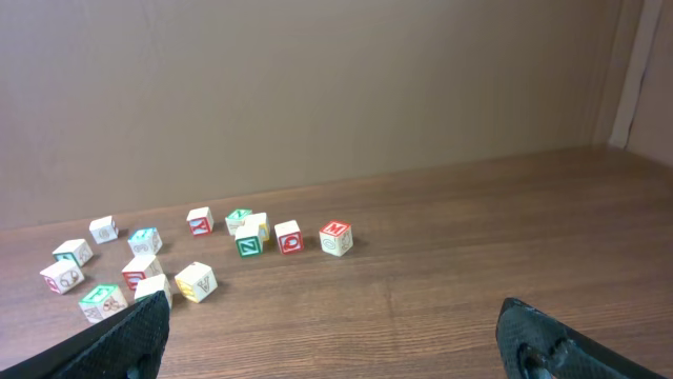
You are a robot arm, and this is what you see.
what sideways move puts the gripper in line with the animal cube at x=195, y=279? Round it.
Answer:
About 16 centimeters to the left.
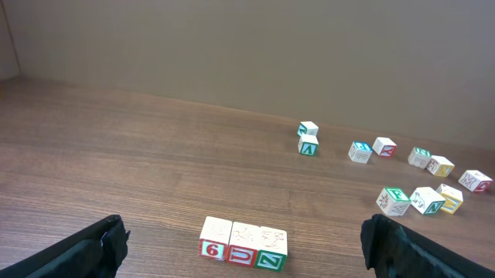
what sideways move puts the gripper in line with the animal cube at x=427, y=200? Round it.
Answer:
About 27 centimeters to the right.
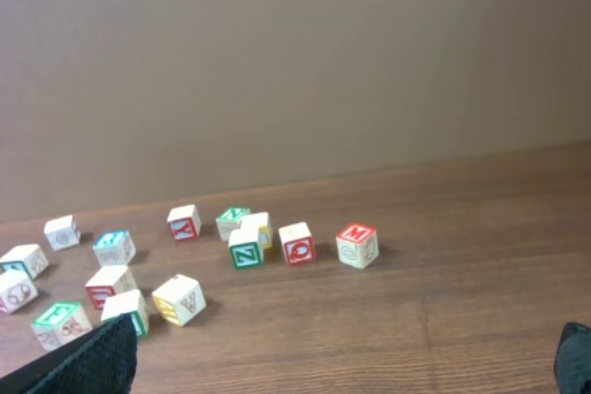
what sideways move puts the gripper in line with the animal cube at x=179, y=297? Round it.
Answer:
About 15 centimeters to the left.
